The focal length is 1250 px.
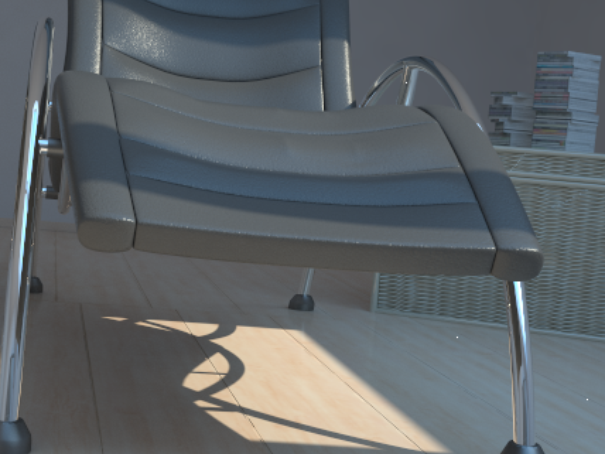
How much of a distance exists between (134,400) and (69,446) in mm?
349

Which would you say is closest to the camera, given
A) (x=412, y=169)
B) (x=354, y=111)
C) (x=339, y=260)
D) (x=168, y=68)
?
(x=339, y=260)

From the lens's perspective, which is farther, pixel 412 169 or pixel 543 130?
pixel 543 130

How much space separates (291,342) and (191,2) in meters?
0.86

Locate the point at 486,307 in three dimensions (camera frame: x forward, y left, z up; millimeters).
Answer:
(3551, -519, -226)

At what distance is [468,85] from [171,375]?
3716 mm

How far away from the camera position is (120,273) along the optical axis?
160 inches

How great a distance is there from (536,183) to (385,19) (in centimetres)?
242

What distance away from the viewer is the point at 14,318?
177 cm

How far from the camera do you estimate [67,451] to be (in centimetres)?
176

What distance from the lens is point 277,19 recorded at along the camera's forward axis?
305cm

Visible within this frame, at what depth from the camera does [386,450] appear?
1.95 meters

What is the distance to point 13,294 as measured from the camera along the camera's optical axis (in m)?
1.78

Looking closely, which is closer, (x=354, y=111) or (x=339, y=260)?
(x=339, y=260)

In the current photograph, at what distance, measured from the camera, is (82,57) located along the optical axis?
9.24 feet

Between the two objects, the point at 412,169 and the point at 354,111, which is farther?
the point at 354,111

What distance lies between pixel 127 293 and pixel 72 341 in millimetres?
899

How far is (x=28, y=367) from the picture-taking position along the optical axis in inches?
92.5

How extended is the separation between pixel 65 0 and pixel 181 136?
3.80m

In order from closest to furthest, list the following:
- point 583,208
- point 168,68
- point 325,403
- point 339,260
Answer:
1. point 339,260
2. point 325,403
3. point 168,68
4. point 583,208

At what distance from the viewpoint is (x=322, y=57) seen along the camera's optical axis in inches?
117

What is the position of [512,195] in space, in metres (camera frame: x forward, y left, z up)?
(1.82, -0.30, 0.05)

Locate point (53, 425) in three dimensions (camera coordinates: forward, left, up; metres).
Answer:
(1.91, 0.38, -0.30)
